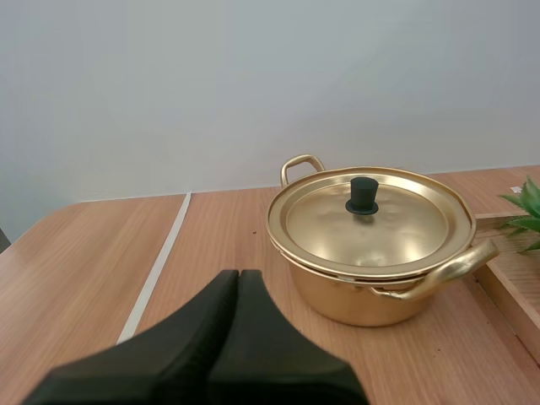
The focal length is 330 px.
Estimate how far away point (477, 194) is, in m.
0.425
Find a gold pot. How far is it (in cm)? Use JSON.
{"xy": [372, 238], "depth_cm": 25.0}
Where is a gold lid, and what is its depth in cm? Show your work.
Location: (423, 224)
Edges: (270, 207), (471, 238)
Size in pixels = sqrt((471 - 270)^2 + (238 - 207)^2) = 203 px
True size ≈ 16.3 cm
Depth = focal length * true size / size in pixels = 330 * 16.3 / 203 = 26.5 cm
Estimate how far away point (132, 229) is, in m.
0.428
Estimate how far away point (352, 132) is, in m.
0.455
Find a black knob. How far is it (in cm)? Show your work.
Location: (363, 204)
Edges: (362, 177), (362, 214)
Size in pixels = 214 - 177 = 37 px
True size ≈ 3.1 cm
Depth = focal length * true size / size in pixels = 330 * 3.1 / 37 = 27.6 cm
